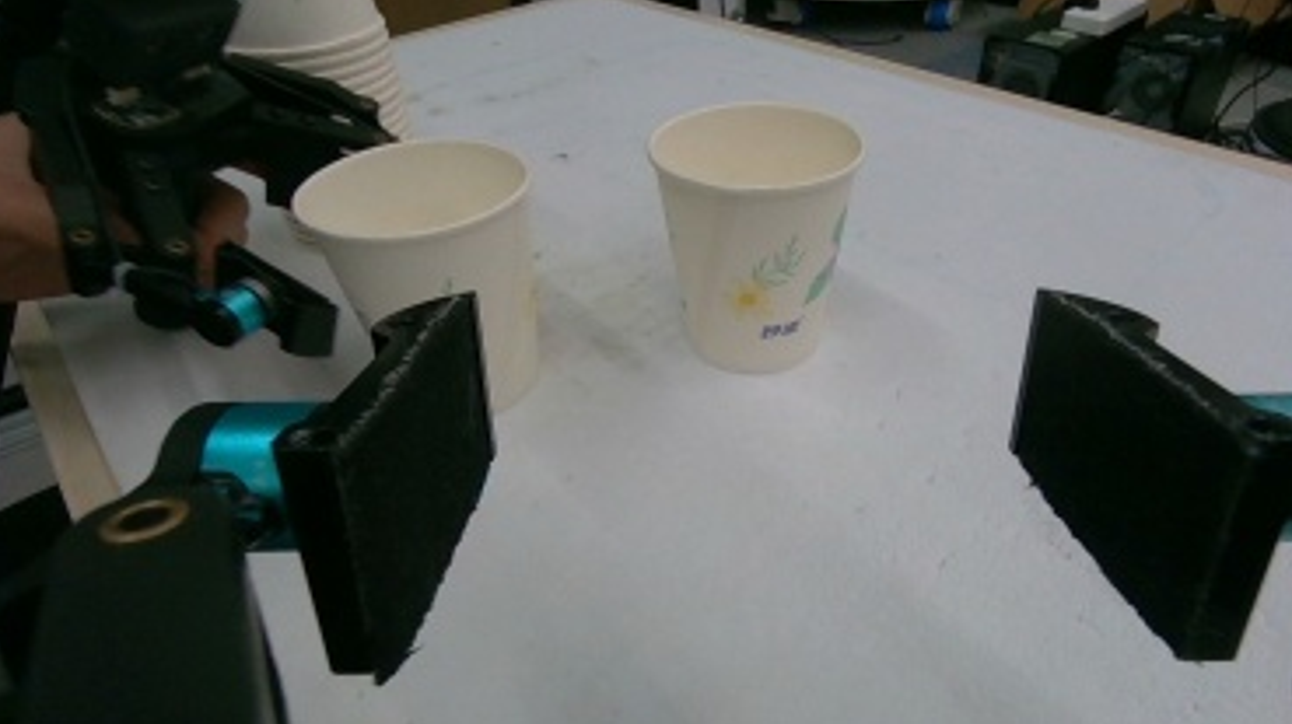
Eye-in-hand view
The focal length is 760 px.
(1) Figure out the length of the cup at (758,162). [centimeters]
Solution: Around 10 centimeters
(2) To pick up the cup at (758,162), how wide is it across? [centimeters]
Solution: Around 6 centimeters
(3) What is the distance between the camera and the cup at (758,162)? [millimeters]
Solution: Around 287 millimeters
